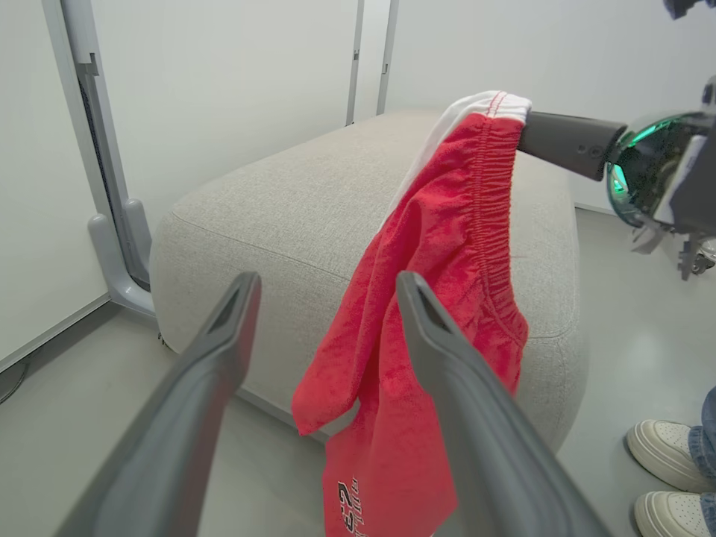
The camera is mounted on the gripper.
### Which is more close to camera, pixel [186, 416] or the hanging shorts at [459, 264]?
pixel [186, 416]

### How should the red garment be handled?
Grip it firmly by the gathered waistband and lift it gently so the soft fabric doesn't snag or slip.

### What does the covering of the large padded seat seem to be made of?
It seems to be covered in a light woven fabric.

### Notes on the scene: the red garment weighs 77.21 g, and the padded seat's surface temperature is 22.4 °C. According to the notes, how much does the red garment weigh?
The red garment weighs 77.21 g.

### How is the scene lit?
The scene is brightly and fairly evenly lit, with soft shadows.

